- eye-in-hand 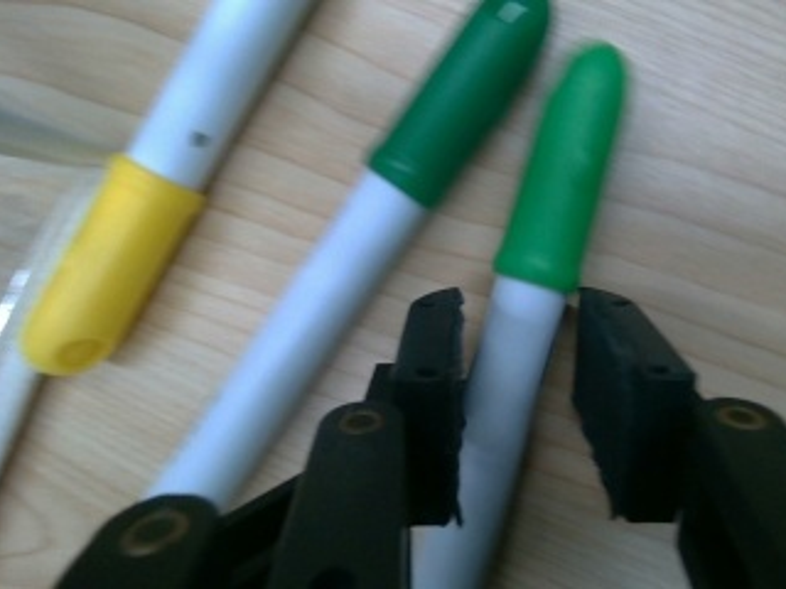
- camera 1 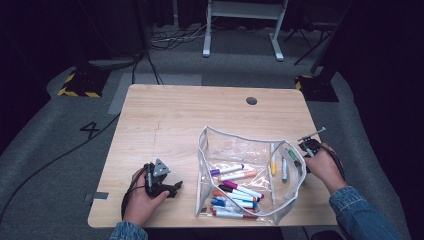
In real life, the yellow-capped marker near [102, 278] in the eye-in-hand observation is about 1.8 in long.
